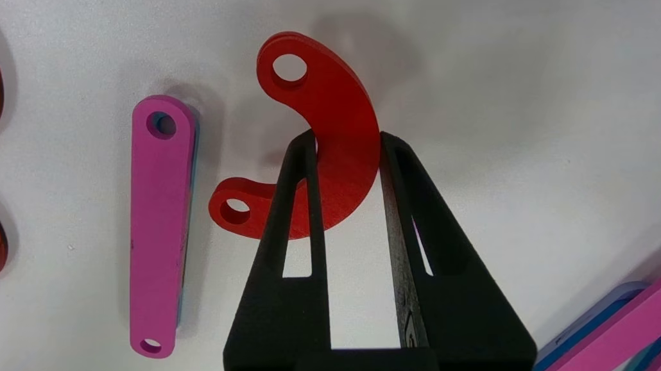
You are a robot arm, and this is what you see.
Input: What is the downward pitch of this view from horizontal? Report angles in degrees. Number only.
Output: 59
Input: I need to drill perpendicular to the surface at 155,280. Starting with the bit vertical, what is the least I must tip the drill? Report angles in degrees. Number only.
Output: 0
